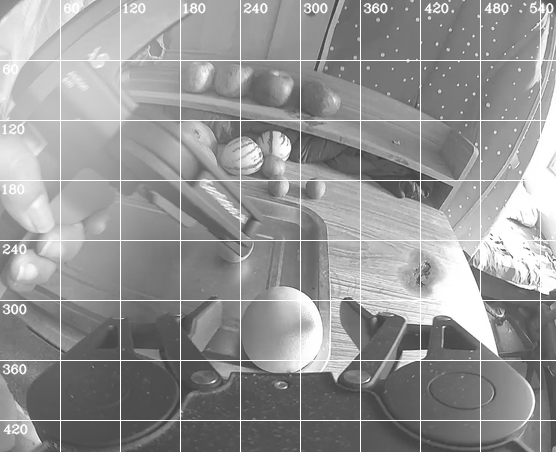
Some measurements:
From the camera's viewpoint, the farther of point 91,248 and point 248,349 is point 91,248.
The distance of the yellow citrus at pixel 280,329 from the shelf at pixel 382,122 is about 16.7 inches.
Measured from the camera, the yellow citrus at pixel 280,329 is 6.0 inches away.
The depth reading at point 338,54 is 14.1 inches.
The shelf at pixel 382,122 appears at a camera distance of 16.5 inches.
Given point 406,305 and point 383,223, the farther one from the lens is point 383,223.
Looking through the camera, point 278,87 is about 13.7 inches away.
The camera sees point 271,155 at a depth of 13.4 inches.
